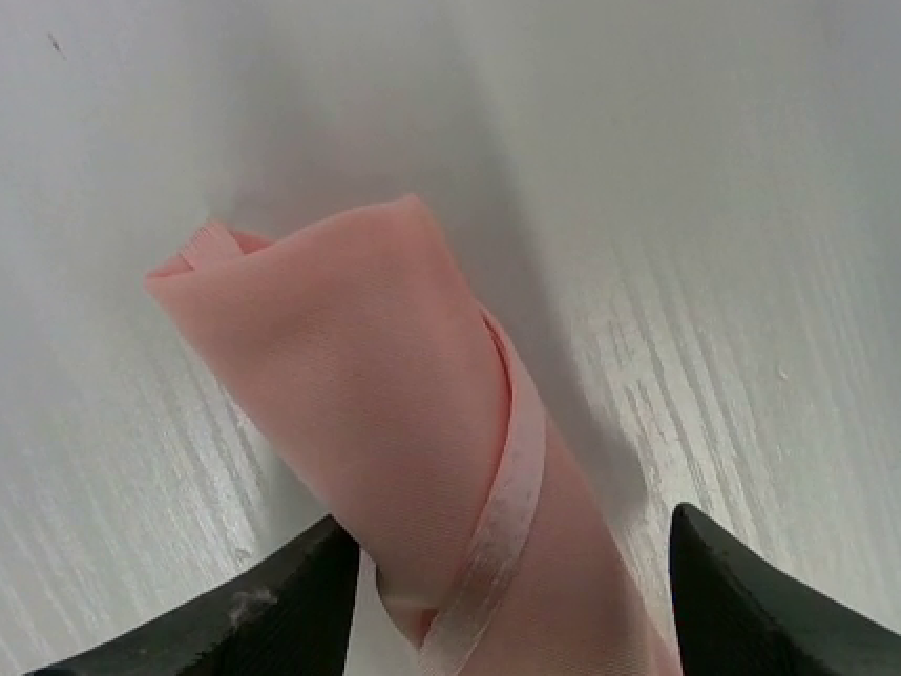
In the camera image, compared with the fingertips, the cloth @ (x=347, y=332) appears higher.
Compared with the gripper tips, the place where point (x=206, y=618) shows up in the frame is lower.
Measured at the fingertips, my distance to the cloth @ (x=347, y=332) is 0.048 m.
